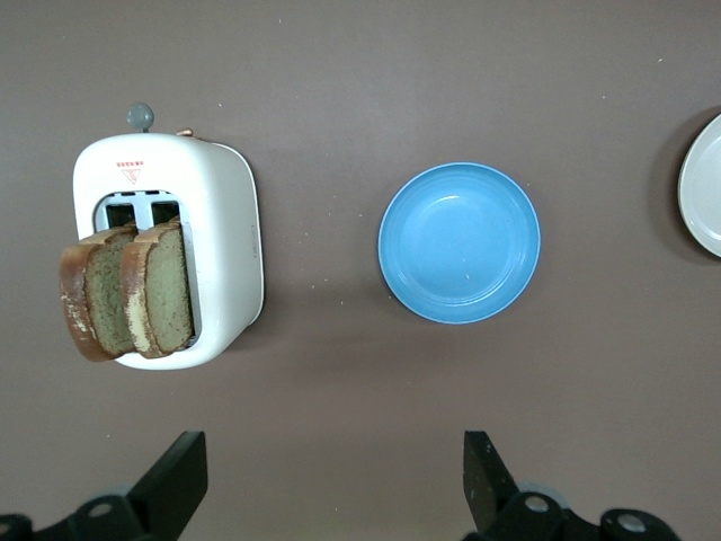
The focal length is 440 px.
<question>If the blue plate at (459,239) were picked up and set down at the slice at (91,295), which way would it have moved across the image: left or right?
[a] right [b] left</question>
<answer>b</answer>
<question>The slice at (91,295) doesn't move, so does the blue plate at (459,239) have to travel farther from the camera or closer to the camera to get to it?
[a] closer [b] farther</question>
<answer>a</answer>
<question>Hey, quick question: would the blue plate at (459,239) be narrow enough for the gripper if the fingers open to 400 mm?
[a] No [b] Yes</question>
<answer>b</answer>
